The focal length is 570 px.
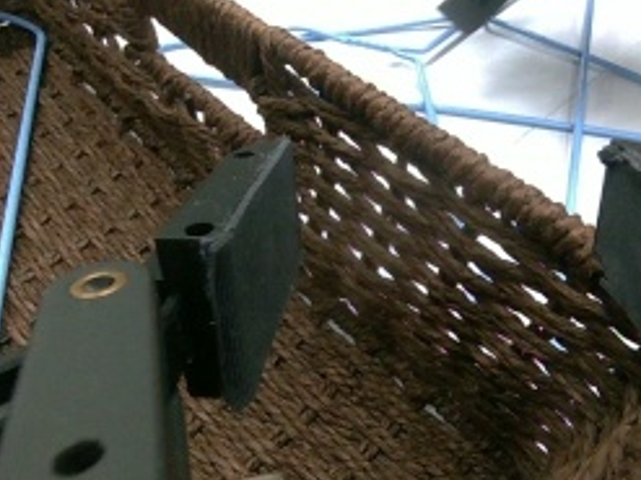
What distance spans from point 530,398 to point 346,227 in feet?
0.257

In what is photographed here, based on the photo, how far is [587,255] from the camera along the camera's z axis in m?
0.116

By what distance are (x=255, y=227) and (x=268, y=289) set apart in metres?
0.012

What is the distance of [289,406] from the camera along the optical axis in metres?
0.213

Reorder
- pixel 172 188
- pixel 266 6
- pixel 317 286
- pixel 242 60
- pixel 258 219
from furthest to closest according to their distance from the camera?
pixel 266 6
pixel 172 188
pixel 317 286
pixel 242 60
pixel 258 219

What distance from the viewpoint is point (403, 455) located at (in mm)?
199

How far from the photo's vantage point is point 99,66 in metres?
0.286

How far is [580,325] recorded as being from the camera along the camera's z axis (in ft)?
0.422

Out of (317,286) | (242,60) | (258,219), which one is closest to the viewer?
(258,219)

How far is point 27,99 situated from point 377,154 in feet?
0.757

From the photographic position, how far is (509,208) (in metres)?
0.126

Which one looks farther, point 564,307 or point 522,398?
point 522,398

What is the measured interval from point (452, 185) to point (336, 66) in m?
0.049

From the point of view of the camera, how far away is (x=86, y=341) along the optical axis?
69 mm

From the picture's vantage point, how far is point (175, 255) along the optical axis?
3.17 inches

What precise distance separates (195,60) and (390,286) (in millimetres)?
227

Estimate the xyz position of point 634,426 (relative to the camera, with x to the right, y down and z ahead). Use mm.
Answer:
(57, 34, 96)

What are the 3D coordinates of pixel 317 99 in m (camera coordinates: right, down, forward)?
(0.000, -0.042, 0.169)

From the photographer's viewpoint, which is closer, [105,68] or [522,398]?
[522,398]

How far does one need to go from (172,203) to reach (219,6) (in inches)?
4.44

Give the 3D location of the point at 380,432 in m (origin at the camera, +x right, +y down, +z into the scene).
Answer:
(0.022, 0.070, 0.205)

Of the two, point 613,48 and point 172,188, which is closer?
point 172,188

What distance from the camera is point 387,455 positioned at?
200 millimetres
